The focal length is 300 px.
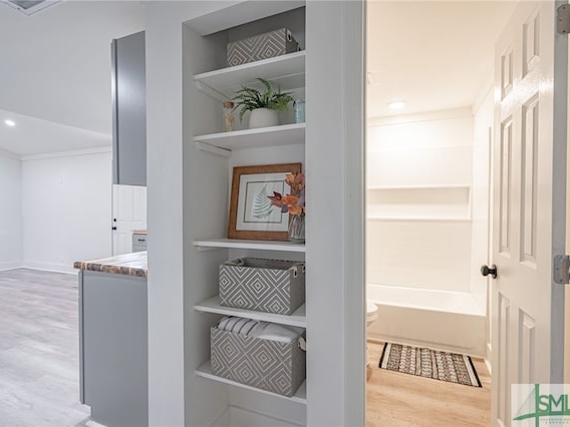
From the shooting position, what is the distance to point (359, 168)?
3.58 feet

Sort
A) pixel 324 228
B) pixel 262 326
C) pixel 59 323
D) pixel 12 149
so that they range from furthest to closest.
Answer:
1. pixel 12 149
2. pixel 59 323
3. pixel 262 326
4. pixel 324 228

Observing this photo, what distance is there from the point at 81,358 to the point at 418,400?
6.90 feet

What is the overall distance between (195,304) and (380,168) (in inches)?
105

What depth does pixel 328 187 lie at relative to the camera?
1128 millimetres

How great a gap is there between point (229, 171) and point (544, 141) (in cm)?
138

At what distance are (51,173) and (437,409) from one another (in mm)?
7153

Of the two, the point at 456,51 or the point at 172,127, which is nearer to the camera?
the point at 172,127

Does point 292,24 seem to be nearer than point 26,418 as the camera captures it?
Yes

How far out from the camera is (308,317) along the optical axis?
1184 mm

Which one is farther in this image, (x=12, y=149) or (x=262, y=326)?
(x=12, y=149)

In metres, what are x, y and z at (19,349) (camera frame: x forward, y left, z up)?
(2.72, 2.36, -1.21)

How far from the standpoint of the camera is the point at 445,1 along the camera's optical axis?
4.89 feet

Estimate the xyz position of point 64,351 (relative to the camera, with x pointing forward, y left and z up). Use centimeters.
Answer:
(268, 194, -122)

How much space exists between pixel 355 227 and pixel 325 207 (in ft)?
0.44

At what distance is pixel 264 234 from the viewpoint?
148 cm

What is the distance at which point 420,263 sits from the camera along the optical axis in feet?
10.7

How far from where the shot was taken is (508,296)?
132cm

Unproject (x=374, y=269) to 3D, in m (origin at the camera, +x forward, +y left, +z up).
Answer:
(3.49, -1.07, -0.66)

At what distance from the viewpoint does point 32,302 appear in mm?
4053

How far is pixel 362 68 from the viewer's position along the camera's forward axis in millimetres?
1072

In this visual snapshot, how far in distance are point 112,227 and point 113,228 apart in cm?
3

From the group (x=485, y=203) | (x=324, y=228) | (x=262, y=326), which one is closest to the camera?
(x=324, y=228)
